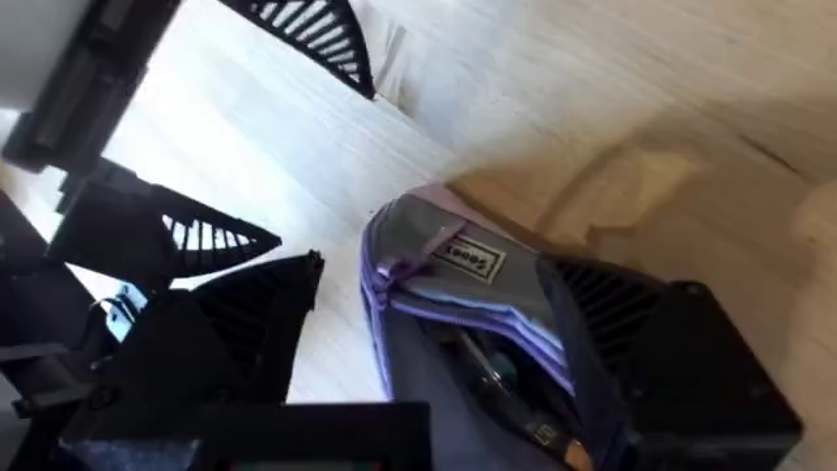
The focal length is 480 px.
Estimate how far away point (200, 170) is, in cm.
41.6
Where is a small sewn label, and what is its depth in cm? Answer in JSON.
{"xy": [466, 254], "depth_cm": 25.4}
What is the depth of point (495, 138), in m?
0.296
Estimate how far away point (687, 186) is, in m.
0.252
